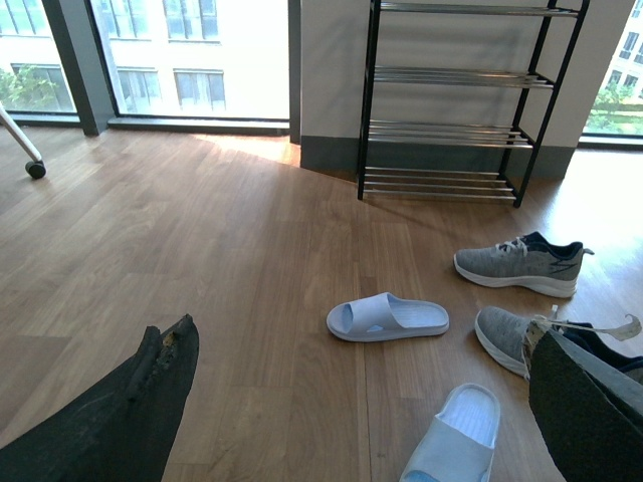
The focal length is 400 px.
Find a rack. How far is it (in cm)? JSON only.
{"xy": [396, 181], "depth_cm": 135.6}
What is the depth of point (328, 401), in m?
0.654
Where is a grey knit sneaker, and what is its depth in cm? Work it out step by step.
Location: (537, 265)
Edges: (519, 285), (526, 235)
Apparent span = sqrt((526 - 519)^2 + (285 - 235)^2) = 50 px
Actual span ≈ 10.8 cm
Depth = focal length * actual span / apparent span = 400 * 10.8 / 50 = 86.4 cm
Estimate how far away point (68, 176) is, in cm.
140.2
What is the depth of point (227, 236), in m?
1.061
